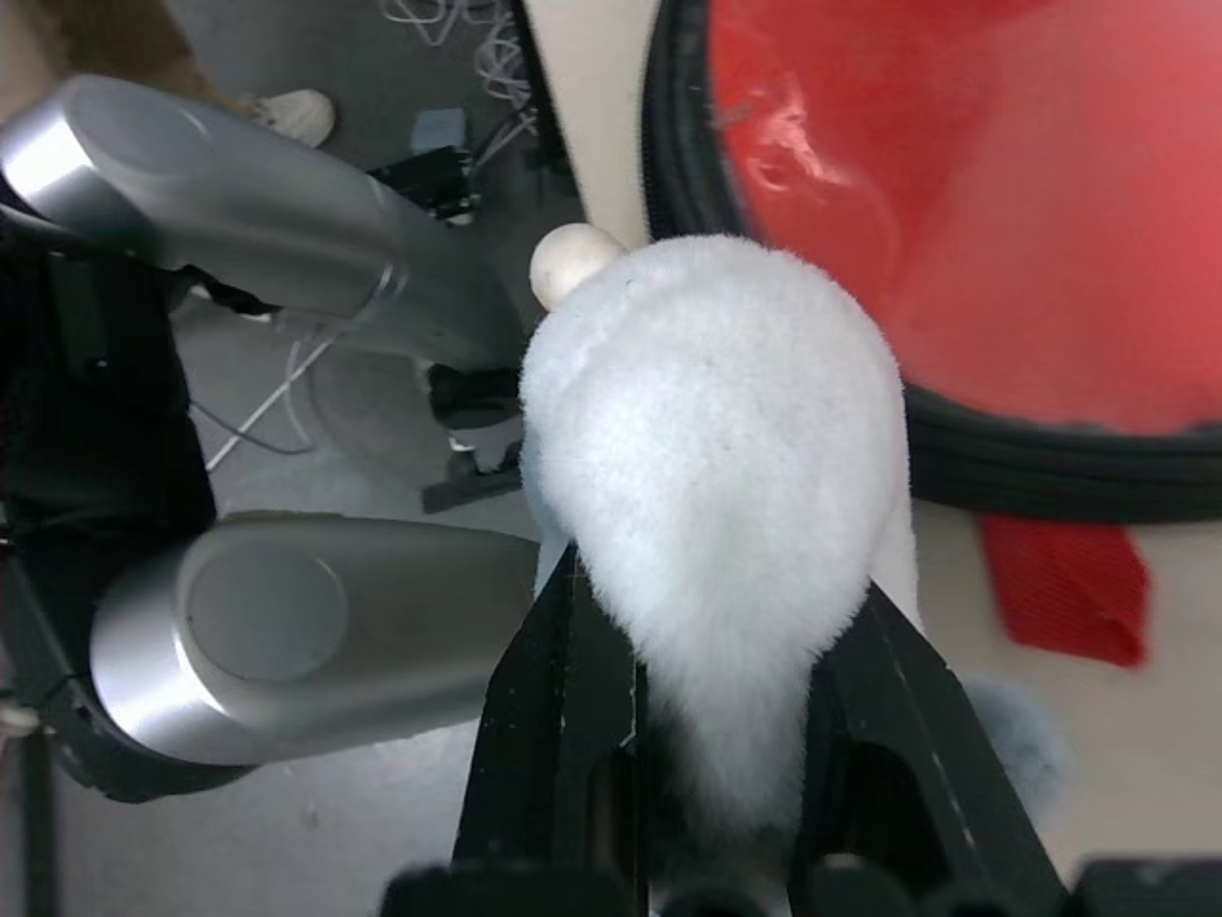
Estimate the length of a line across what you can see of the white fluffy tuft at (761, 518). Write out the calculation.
Real span ≈ 3.3 cm
Endpoints: (598, 593), (906, 453)
Apparent span = √((906 − 598)² + (593 − 453)²) = 338 px
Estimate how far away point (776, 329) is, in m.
0.068
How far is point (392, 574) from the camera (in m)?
0.326
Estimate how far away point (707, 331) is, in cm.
6.8
